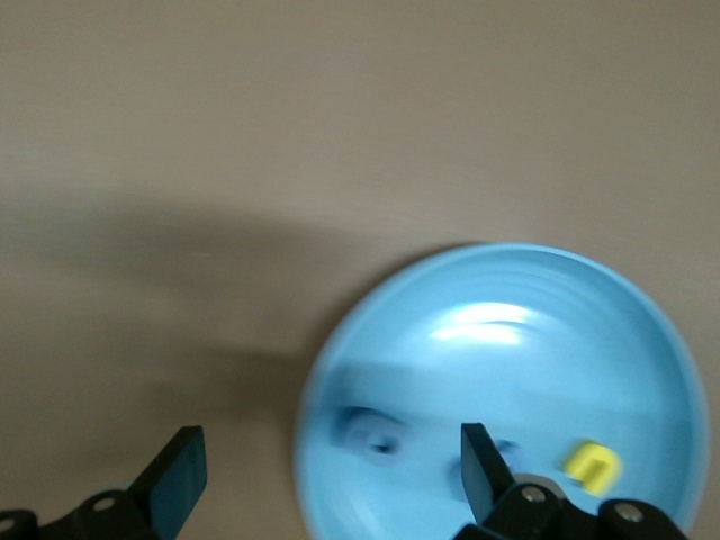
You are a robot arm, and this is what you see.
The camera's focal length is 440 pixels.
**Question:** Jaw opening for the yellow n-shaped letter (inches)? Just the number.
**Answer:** 1.0

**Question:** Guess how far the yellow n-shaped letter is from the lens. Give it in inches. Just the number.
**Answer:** 8.8

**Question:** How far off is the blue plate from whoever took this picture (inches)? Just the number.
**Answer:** 8.8

